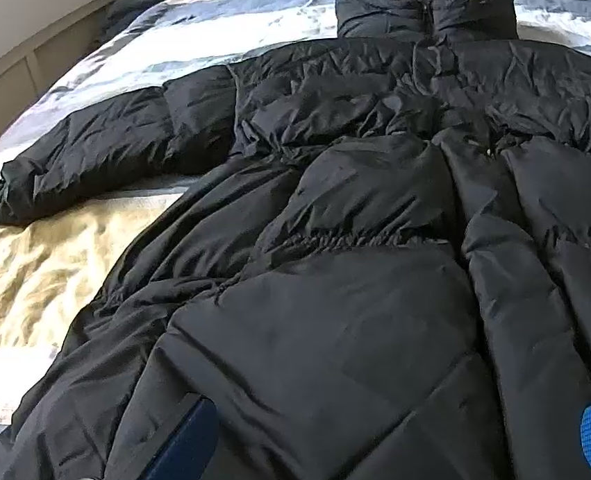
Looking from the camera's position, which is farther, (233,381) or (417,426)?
(233,381)

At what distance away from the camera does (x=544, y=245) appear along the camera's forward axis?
0.732 ft

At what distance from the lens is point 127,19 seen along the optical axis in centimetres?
164.6

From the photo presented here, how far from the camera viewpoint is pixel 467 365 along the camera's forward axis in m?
0.148

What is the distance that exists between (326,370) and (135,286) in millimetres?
177

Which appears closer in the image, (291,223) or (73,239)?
(291,223)

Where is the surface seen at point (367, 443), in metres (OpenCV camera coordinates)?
(0.022, 0.070, 0.133)

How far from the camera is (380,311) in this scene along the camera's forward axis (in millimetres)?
175

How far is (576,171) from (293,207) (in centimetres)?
19.5

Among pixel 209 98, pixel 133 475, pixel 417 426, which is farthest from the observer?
pixel 209 98

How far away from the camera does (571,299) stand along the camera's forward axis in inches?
6.81

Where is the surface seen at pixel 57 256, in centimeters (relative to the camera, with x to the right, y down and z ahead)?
(-25.4, 1.2, 40.0)

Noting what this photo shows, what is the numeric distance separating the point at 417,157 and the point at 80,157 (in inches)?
14.00

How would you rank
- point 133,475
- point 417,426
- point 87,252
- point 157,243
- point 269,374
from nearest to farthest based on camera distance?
point 133,475 → point 417,426 → point 269,374 → point 157,243 → point 87,252

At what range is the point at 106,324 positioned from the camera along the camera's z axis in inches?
10.03

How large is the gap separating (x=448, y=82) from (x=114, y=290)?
421 mm

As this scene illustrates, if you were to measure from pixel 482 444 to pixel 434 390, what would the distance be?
1.06 inches

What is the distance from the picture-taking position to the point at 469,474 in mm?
118

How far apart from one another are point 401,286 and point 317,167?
0.473 feet

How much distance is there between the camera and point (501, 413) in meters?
0.138

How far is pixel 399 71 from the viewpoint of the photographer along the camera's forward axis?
493 mm

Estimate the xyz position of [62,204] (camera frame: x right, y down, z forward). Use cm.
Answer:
(-25.9, -4.2, 42.0)

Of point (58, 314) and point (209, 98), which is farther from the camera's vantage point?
point (209, 98)
